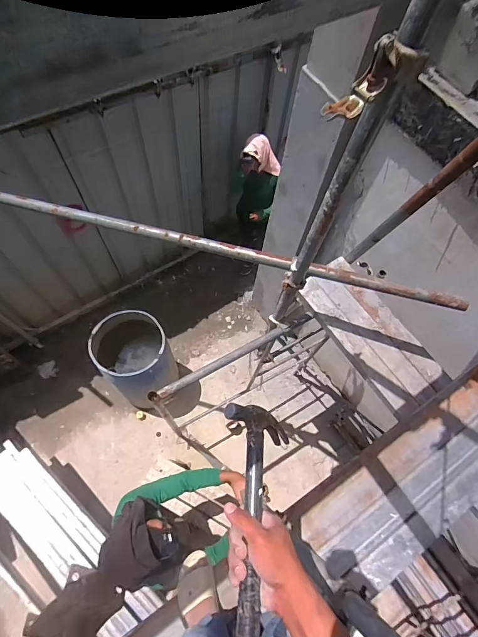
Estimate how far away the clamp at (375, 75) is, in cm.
58.5
